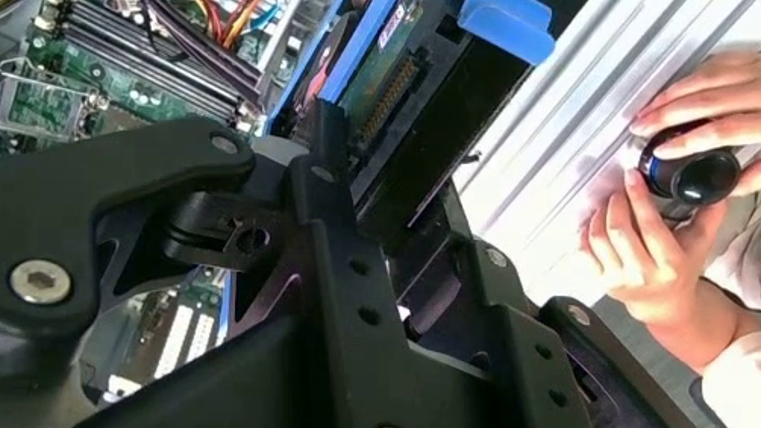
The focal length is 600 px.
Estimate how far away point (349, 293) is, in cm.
8.3
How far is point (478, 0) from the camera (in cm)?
11.7
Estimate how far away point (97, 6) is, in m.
0.403
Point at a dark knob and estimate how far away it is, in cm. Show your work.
Position in the image: (701, 179)
Endpoints: (650, 189), (720, 148)
Apparent size = sqrt((720 - 650)**2 + (189 - 148)**2) = 81 px
True size ~ 5.6 cm
Depth = focal length * true size / apparent size = 600 * 5.6 / 81 = 41.5 cm
